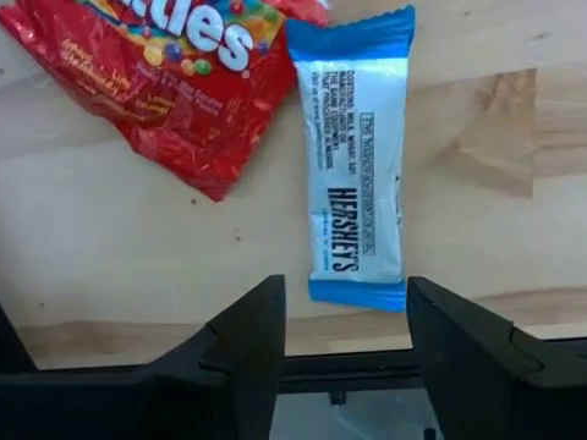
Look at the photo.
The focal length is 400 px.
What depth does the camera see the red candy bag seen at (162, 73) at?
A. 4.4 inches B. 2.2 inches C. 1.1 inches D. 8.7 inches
A

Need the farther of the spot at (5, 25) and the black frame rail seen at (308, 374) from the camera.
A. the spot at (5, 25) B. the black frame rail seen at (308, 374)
B

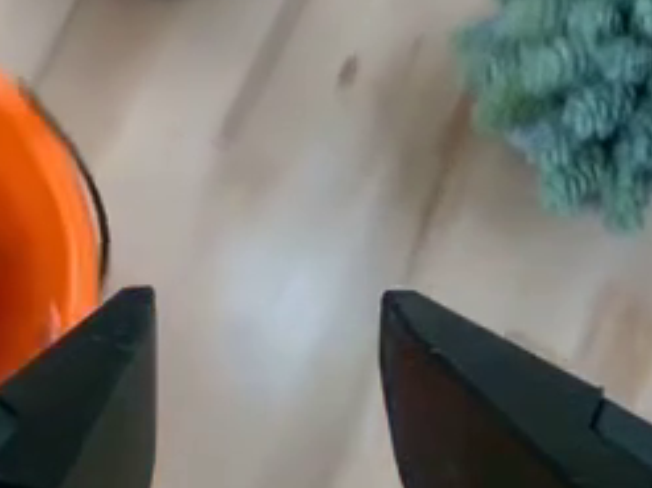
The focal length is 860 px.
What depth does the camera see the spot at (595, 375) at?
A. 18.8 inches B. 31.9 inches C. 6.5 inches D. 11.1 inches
A

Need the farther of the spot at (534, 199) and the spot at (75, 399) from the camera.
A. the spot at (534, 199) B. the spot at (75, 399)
A

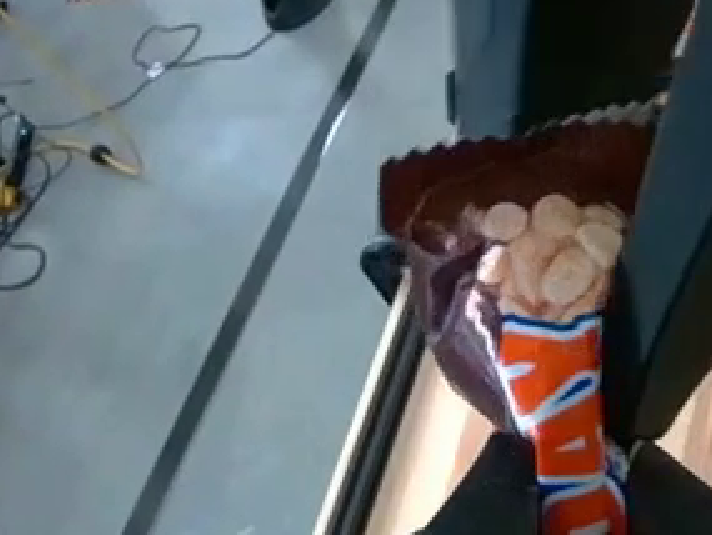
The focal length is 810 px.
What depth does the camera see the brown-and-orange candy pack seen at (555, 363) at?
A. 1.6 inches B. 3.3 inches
B

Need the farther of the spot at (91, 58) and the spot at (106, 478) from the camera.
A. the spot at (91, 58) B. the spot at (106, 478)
A

